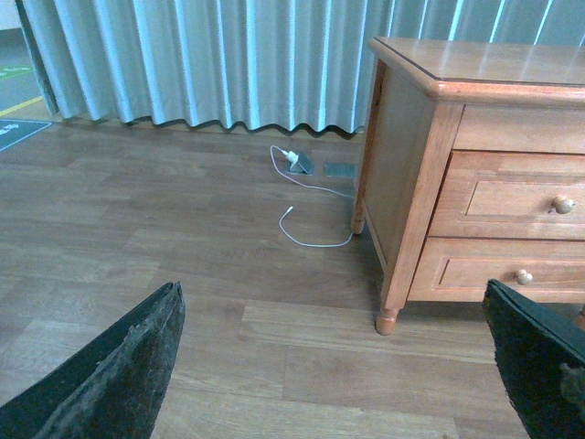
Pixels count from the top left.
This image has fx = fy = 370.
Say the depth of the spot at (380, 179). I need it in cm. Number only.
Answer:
76.5
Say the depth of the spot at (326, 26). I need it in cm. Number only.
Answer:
138.4
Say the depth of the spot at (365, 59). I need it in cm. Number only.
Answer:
145.6
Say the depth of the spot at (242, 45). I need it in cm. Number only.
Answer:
145.4
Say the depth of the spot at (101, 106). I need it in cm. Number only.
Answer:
165.8
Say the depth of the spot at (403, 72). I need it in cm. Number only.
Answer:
54.3
